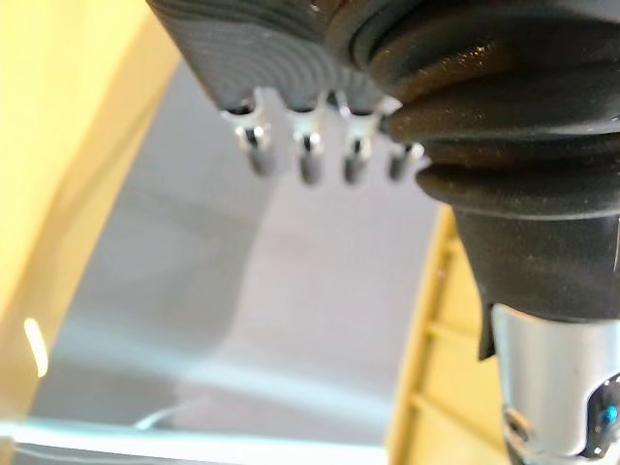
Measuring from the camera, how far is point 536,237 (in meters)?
0.068

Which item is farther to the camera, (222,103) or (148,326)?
(148,326)

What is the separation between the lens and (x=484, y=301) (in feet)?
0.296

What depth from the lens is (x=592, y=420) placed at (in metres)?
0.084

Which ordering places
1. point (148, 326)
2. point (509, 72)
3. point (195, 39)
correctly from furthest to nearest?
point (148, 326), point (195, 39), point (509, 72)

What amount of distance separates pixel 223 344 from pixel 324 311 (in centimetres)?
29.8

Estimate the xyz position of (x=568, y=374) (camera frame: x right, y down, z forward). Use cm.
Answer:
(7.2, 3.8, 8.5)

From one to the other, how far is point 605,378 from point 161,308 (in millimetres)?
821

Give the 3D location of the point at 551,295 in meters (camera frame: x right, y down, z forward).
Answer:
(0.060, 0.014, 0.076)

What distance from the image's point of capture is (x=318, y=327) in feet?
2.902

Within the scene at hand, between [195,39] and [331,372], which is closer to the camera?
[195,39]

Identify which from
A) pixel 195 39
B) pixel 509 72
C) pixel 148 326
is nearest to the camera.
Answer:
pixel 509 72

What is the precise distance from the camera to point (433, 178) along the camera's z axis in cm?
7.3

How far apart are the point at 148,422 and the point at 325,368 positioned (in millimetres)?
476

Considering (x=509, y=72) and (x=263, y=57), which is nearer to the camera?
(x=509, y=72)

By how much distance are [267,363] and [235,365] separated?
0.088m

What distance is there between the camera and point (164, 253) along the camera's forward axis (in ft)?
2.426

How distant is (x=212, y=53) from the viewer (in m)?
0.077

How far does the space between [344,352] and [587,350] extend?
89.4 cm

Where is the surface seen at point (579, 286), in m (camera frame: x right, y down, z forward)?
(0.061, 0.010, 0.070)

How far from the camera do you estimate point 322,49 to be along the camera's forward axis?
75 mm

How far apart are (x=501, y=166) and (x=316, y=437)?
3.367 ft

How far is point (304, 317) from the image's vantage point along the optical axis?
869 millimetres
